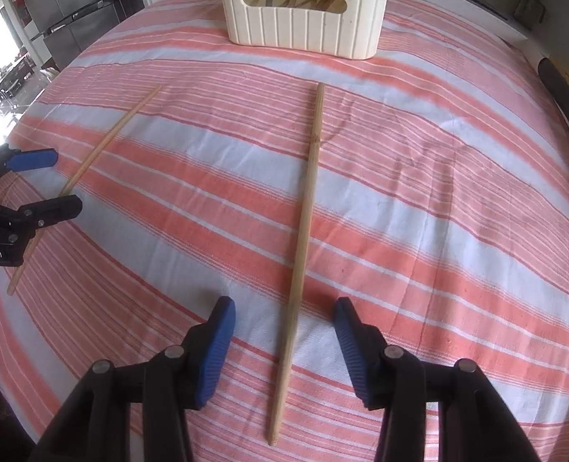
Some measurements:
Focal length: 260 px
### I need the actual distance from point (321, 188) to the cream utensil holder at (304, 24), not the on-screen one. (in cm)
17.0 cm.

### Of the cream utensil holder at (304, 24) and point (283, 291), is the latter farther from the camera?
No.

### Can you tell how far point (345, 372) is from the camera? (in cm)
11.0 cm.

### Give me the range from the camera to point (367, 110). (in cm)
17.3 cm.

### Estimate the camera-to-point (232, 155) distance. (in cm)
15.9 cm.

